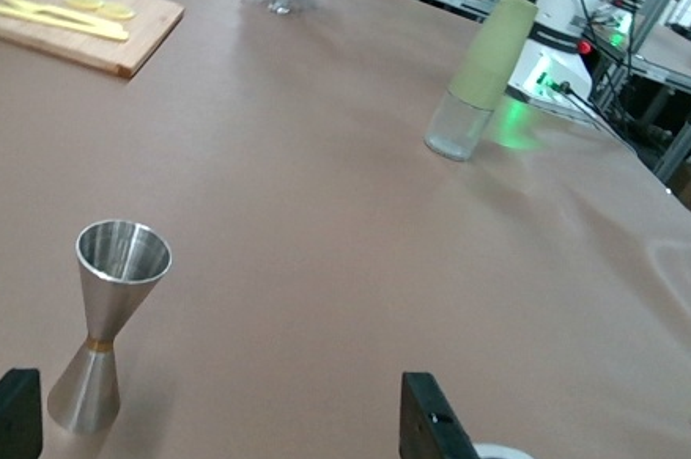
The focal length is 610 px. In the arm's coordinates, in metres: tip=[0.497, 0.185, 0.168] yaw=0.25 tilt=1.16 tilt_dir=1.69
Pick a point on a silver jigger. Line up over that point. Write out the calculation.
Silver jigger: pixel (121, 255)
Where the gripper would land: below the picture
Gap right in the picture ≈ -0.042 m
Gap up in the picture ≈ 0.140 m
Picture right, in the arm's axes = (cos(yaw), sin(yaw)) = (cos(0.25), sin(0.25)) = (0.969, 0.247)
Picture up, in the arm's axes = (-sin(yaw), cos(yaw)) = (-0.247, 0.969)
Move = gap right × picture right + gap up × picture up = -0.042 × (0.969, 0.247) + 0.140 × (-0.247, 0.969) = (-0.075, 0.125) m
Goal = tip + move = (0.497, 0.185) + (-0.075, 0.125) = (0.422, 0.310) m
Distance to move = √((-0.075)² + 0.125²) = 0.146 m
Lined up before the move (within 0.02 m)? 0.146 ≥ 0.02, so no
